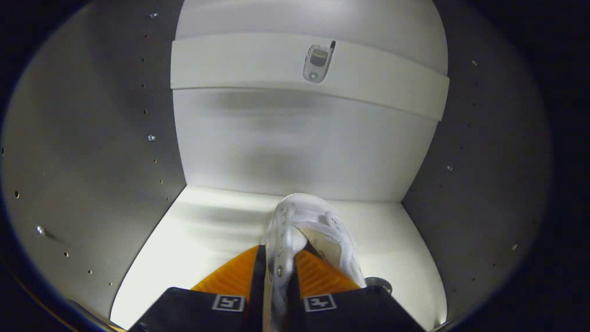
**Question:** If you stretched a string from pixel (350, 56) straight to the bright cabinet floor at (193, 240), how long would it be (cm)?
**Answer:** That's roughly 28.6cm.

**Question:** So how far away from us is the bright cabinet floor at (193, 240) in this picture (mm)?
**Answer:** Somewhere near 167mm.

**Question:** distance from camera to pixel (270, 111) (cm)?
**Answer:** Depth: 21.0cm.

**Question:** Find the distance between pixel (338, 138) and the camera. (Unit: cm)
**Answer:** I'd estimate 22.9cm.

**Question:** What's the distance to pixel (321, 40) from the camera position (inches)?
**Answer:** It's roughly 6.4in from the lens.

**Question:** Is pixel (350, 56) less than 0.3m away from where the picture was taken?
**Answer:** yes

